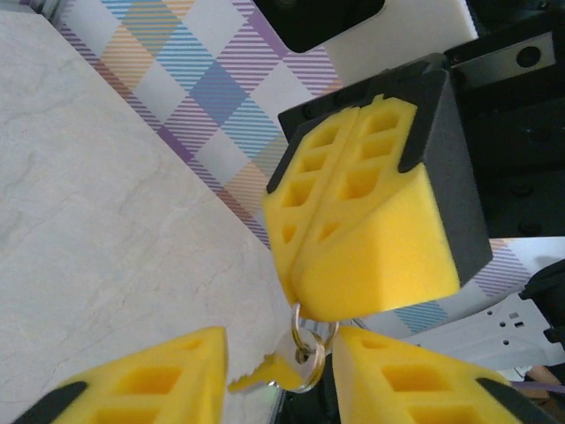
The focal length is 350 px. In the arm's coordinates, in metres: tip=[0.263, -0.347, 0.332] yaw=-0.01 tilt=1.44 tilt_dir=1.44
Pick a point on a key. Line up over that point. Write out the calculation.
Key: pixel (293, 370)
Going straight down, the gripper lands at: (280, 344)
Offset right in the image: about 0.002 m
Offset up in the image: about -0.007 m
Image right, in the arm's axes = (cos(yaw), sin(yaw)) = (cos(-0.01), sin(-0.01)) = (1.000, -0.010)
Image up, in the arm's axes = (-sin(yaw), cos(yaw)) = (0.010, 1.000)
Move = offset right * image right + offset up * image up = 0.002 * (1.000, -0.010) + (-0.007) * (0.010, 1.000) = (0.002, -0.007) m
Goal = tip + move = (0.263, -0.347) + (0.002, -0.007) = (0.265, -0.354) m
Distance to move = sqrt(0.002^2 + (-0.007)^2) = 0.007 m
Already lined up (within 0.02 m)? 0.007 < 0.02, so yes
